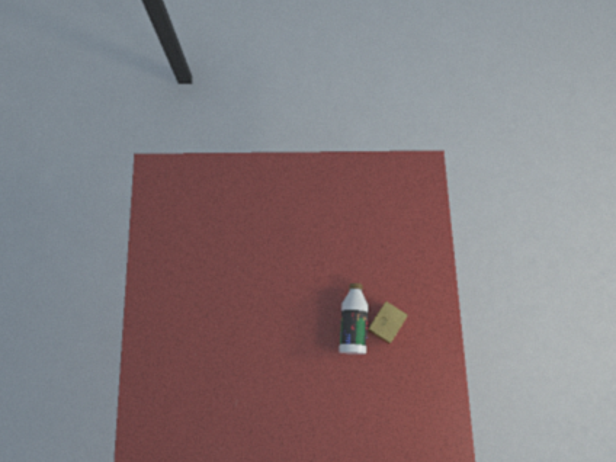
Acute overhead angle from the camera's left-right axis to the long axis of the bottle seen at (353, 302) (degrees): 86
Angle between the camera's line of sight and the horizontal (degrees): 72
